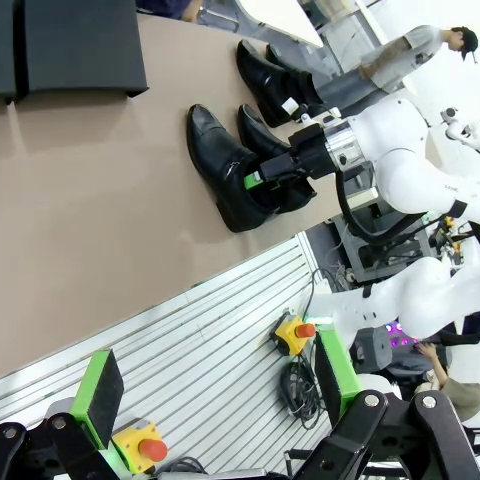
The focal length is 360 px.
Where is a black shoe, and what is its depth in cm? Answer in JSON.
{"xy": [222, 160], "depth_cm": 65.7}
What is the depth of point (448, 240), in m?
2.478
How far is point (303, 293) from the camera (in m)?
1.043
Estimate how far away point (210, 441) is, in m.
0.707
